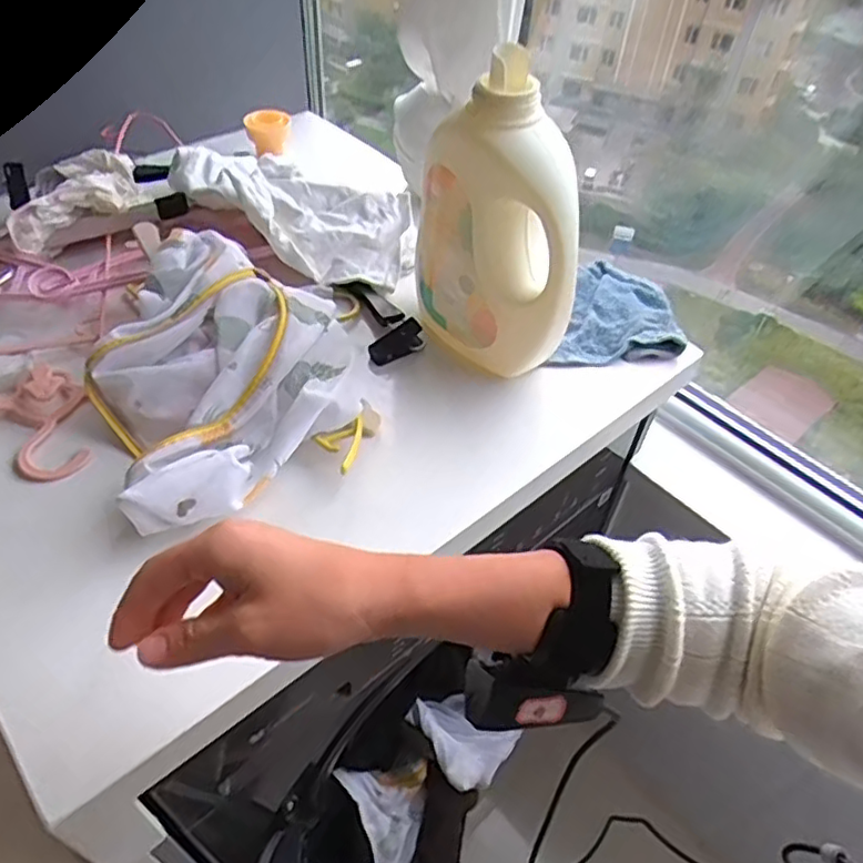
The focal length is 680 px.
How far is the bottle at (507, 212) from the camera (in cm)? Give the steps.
Edge pixels: (498, 46), (498, 377)
Actual size ≈ 28.7 cm
Apparent size = 377 − 46 = 331 px
Depth = focal length × actual size / apparent size = 680 × 28.7 / 331 = 59.0 cm
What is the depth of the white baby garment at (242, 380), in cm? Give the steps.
Edge pixels: (148, 224), (148, 535)
Actual size ≈ 26.7 cm
Apparent size = 535 − 224 = 311 px
Depth = focal length × actual size / apparent size = 680 × 26.7 / 311 = 58.4 cm
